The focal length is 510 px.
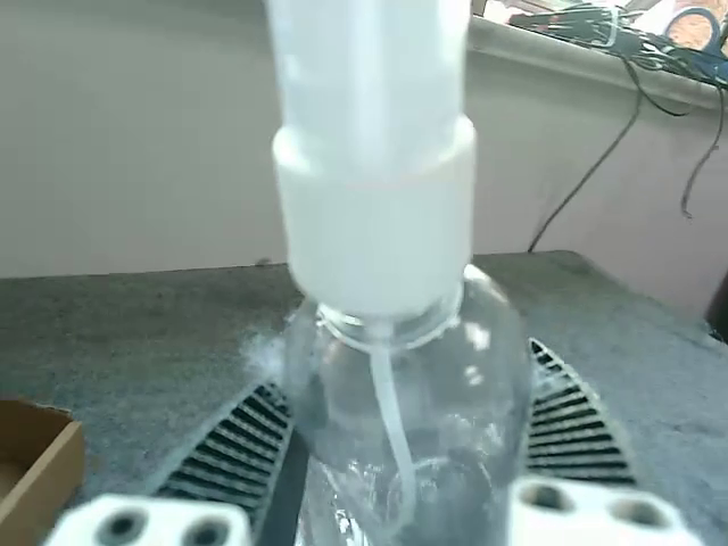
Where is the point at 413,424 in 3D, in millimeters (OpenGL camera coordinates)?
(9, -28, -96)

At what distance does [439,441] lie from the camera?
97 mm

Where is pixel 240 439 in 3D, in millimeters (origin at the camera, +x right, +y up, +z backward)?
(-23, -31, -96)

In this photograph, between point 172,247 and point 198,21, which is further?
point 172,247

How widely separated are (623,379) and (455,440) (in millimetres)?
427

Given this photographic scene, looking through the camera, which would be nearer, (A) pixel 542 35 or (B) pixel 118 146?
(B) pixel 118 146

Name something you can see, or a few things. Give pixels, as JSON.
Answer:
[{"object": "clear bottle", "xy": [398, 432]}]

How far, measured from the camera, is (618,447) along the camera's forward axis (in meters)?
0.086

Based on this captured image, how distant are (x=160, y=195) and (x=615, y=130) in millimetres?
555

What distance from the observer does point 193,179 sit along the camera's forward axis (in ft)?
1.446

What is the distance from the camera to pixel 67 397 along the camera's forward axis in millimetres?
320

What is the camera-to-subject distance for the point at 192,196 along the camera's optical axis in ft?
1.468

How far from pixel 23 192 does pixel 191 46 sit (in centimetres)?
16.7

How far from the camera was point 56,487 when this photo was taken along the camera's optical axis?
0.778 feet

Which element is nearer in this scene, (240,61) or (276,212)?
(240,61)

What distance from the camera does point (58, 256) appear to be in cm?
41.9

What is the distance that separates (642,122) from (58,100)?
0.655 meters

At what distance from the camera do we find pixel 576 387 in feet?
0.329
